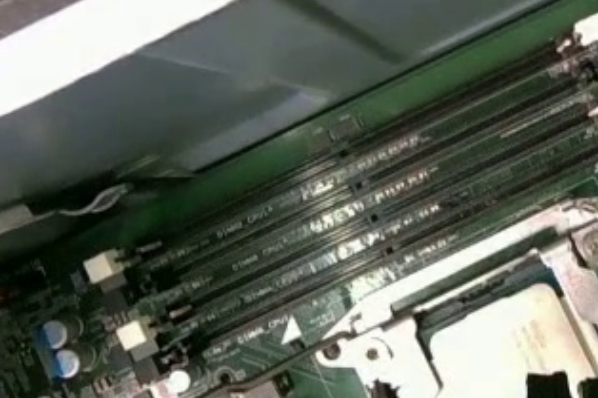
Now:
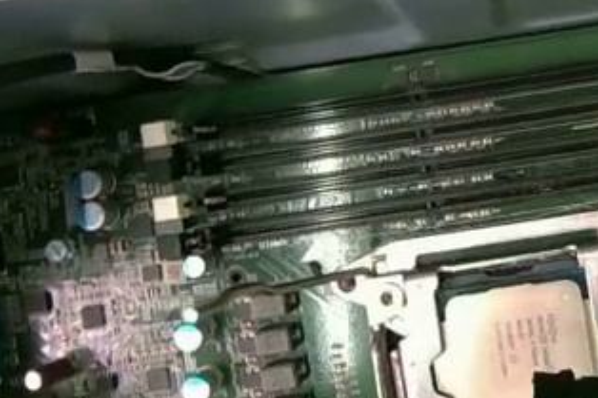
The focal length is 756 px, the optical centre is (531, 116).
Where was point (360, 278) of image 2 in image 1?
[342, 342]
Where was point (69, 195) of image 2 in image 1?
[41, 349]
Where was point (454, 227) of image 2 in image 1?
[417, 266]
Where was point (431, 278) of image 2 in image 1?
[408, 322]
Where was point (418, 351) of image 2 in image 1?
[417, 395]
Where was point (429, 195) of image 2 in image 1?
[383, 242]
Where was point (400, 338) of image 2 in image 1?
[397, 387]
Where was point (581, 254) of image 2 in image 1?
[544, 254]
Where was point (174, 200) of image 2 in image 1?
[136, 325]
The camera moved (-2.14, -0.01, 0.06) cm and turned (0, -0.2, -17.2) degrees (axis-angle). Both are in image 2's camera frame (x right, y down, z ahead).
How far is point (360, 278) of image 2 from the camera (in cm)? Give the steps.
Same point in image 1: (342, 342)
Lens distortion: small
With the camera's turn undone = (342, 342) rotated by (0, 0.2, 17.2) degrees = (286, 276)
Shift in x = 286 - 360 = -74 px
Pixels from centre = 286 - 531 = -245 px
Depth = (focal length × move right - pixels from centre × move ahead) / shift = (756 × (-2.14) - (-245) × 0.06) / (-74) = (-1617.84 - (-14.7)) / (-74) = -1603.14 / (-74) = 21.7 cm
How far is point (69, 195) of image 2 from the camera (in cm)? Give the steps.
Same point in image 1: (41, 349)
Lens distortion: too large to triangulate
Depth by eye ≈ 21.8 cm
